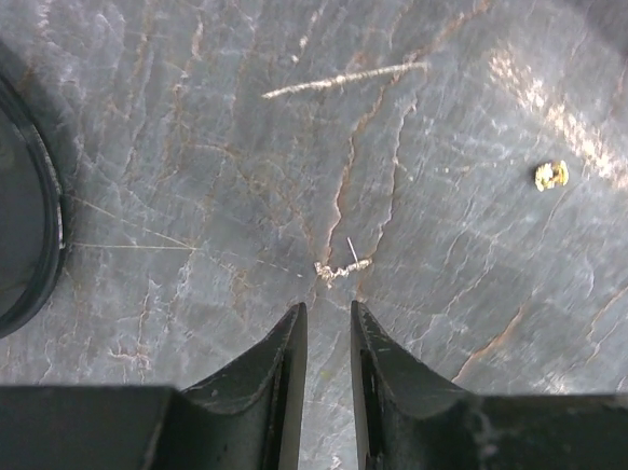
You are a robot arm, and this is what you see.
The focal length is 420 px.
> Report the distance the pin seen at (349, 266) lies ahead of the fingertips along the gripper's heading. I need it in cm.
4.1 centimeters
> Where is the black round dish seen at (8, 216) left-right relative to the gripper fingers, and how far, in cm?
14.7 centimeters left
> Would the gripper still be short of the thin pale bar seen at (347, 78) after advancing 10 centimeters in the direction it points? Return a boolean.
False
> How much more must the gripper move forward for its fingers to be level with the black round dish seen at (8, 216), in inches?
2.3 inches
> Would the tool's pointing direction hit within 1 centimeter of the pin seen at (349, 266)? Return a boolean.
False
